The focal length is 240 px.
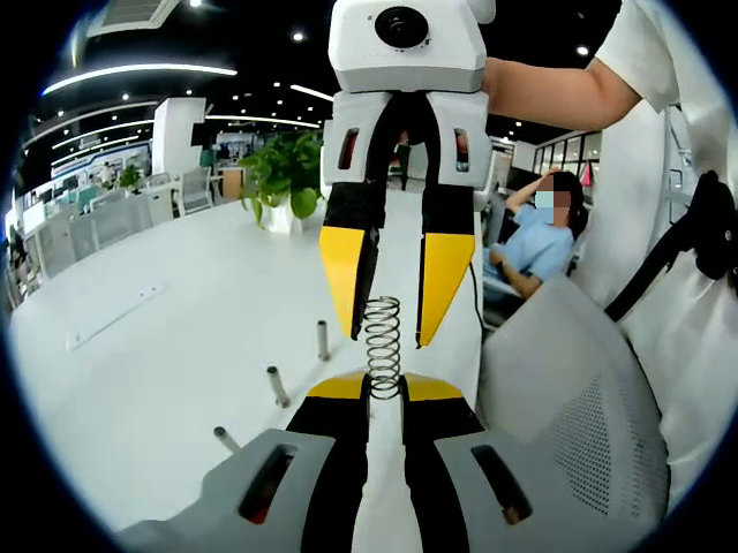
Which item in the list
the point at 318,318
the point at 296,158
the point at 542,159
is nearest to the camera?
the point at 318,318

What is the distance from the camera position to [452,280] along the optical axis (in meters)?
0.091

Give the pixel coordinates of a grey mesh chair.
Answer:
(577, 391)

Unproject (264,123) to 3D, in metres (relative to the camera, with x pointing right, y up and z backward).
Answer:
(-2.916, 3.707, -4.864)

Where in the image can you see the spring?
(384, 338)

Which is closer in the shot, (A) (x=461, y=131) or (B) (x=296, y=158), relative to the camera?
(A) (x=461, y=131)

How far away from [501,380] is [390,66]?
1.103 feet

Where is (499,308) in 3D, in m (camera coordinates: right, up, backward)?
(0.516, -0.162, -0.960)

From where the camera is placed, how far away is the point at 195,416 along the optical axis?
0.172 metres

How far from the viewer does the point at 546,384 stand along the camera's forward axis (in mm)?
200

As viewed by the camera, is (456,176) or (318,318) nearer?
(456,176)

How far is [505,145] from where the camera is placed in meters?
4.940

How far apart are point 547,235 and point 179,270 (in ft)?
4.140

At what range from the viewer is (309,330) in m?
0.340

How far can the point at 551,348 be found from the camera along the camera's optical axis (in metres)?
0.218

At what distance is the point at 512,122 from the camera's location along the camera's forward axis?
453.1 centimetres

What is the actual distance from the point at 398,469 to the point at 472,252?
0.688 ft

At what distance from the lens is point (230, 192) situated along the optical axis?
12.782 feet

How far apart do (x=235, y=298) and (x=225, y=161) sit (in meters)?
6.096
